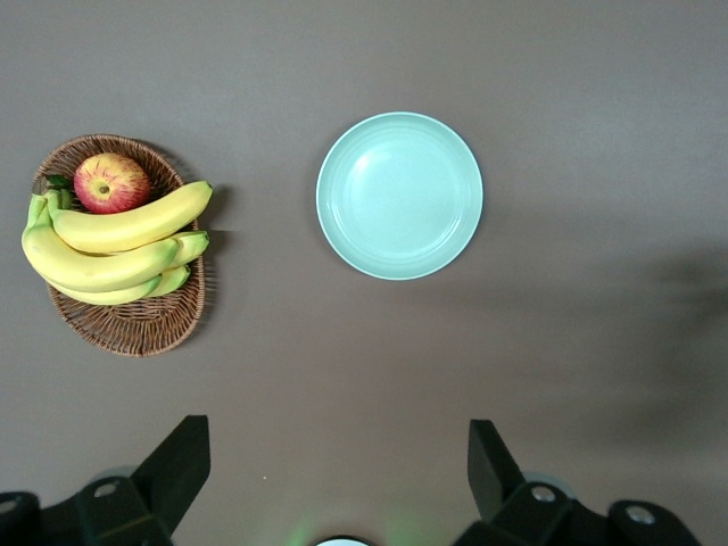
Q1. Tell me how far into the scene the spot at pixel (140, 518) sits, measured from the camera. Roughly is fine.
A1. Approximately 3 inches.

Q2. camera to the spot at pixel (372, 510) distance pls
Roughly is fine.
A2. Approximately 26 inches.

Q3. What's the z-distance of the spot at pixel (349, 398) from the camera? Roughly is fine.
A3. Approximately 25 inches.

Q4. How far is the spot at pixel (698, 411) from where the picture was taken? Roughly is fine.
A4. Approximately 24 inches.

